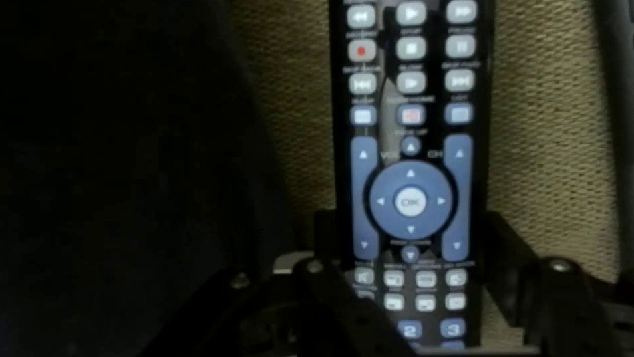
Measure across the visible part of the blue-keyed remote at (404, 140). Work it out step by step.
Real size ≈ 4.4 cm
Opposite edges: (334, 140), (487, 140)
Apparent size = 487 − 334 = 153 px
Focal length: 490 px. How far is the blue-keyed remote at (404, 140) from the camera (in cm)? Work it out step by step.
Depth = focal length × real size / apparent size = 490 × 4.4 / 153 = 14.1 cm
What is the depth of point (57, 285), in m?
0.107
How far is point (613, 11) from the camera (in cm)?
17.8
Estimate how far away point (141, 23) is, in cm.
11.9
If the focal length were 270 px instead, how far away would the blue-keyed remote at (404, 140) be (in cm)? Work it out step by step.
Depth = focal length × real size / apparent size = 270 × 4.4 / 153 = 7.8 cm
